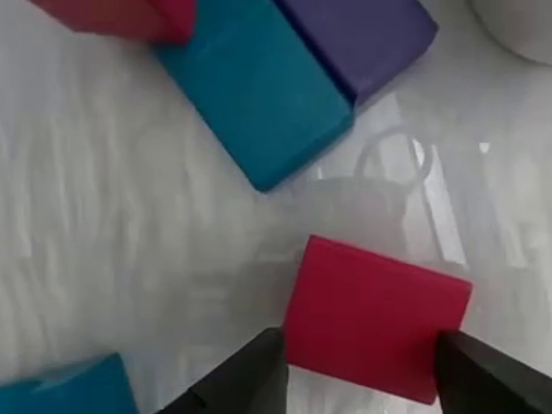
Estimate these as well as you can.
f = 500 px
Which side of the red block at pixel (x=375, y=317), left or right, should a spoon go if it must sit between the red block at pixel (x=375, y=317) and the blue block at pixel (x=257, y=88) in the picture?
Left
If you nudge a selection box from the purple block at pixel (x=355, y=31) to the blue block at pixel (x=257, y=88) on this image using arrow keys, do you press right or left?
Left
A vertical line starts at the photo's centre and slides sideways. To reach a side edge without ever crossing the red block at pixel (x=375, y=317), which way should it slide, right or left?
Left
